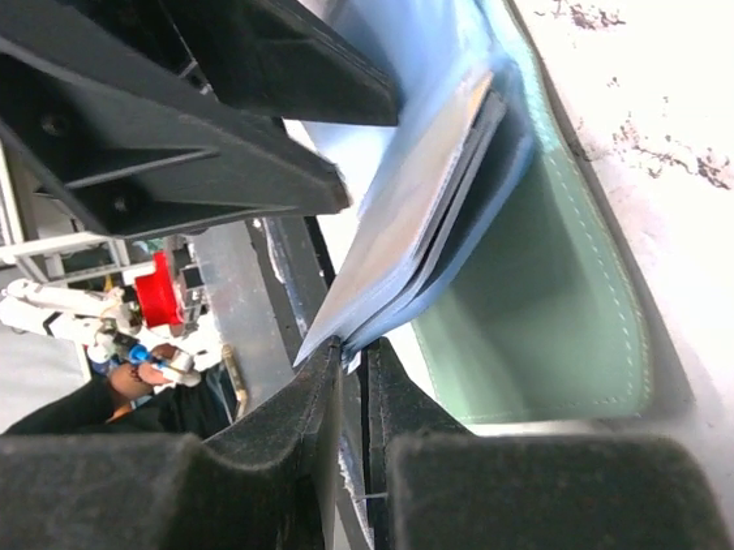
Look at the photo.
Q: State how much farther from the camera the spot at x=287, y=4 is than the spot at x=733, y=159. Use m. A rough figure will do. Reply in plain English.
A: Looks like 0.07 m.
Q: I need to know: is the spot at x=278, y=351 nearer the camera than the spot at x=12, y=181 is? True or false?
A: True.
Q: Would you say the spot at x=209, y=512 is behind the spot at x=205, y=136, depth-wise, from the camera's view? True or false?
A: False.
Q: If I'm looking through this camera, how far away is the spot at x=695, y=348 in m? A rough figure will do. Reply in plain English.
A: Depth: 0.10 m.
